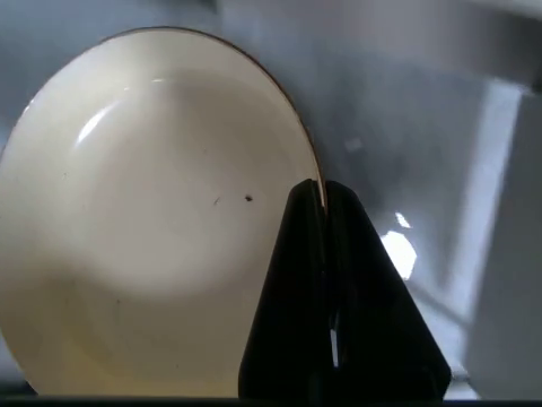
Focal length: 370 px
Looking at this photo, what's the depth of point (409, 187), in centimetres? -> 58.4 cm
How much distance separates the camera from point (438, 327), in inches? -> 26.4 in
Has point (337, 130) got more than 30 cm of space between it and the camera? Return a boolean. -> true
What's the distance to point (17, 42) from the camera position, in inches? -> 23.8 in
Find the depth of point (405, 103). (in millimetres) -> 540 mm
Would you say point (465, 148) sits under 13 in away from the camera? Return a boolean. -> false
